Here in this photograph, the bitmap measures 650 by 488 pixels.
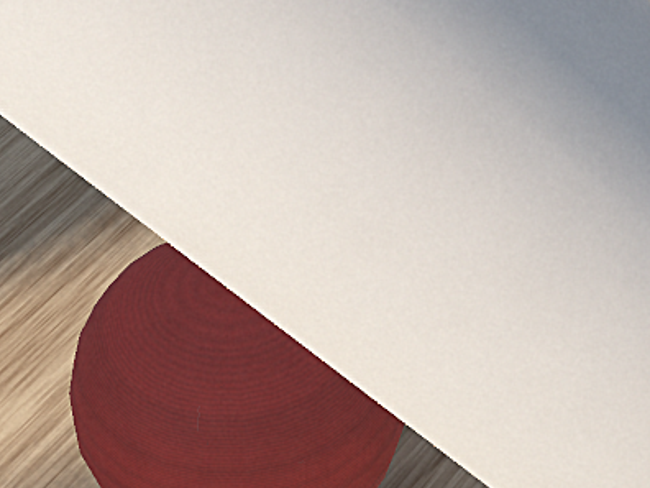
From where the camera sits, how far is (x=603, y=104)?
0.228 meters

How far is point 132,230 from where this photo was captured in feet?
1.705

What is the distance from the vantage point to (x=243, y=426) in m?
0.414

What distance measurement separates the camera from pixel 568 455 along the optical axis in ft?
0.786

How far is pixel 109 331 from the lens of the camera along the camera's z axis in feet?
1.405

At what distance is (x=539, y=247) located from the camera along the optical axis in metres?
0.227

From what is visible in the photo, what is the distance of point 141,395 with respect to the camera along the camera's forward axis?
16.48 inches

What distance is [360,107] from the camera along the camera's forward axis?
0.219m

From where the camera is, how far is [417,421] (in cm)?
24.8
